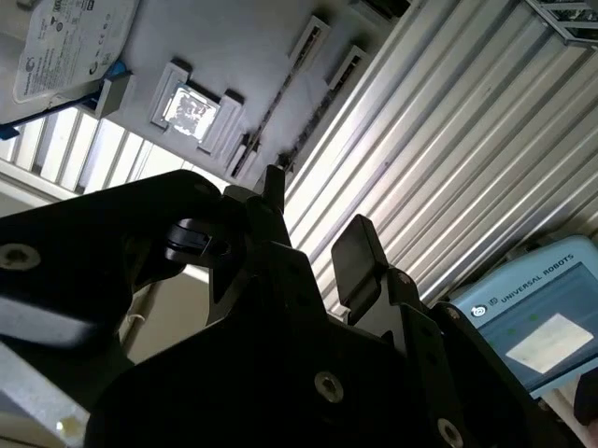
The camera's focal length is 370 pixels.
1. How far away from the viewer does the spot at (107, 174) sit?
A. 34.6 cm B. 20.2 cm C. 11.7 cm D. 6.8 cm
A.
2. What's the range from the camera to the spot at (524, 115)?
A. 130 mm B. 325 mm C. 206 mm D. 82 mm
B.
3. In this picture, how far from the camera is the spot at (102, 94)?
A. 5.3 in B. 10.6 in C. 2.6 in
B.
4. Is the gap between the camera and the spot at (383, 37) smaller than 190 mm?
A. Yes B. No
B.
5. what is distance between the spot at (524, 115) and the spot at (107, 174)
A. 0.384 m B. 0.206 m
A.
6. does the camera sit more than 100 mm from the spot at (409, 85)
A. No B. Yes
B.
